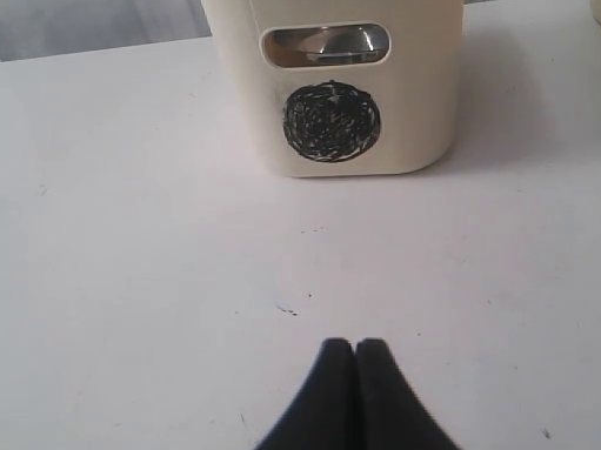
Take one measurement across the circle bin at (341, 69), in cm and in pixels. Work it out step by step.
Actual size ≈ 15.4 cm
Edge pixels: (228, 74), (458, 74)
Size in the image = 458 − 228 = 230 px
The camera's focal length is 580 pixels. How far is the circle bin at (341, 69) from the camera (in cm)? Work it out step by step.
Distance = focal length × actual size / size in the image = 580 × 15.4 / 230 = 38.8 cm
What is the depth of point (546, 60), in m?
0.544
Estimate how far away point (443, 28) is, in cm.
35.6
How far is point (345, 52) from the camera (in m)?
0.376
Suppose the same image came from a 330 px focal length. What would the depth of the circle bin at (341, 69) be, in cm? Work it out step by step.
Distance = focal length × actual size / size in the image = 330 × 15.4 / 230 = 22.1 cm
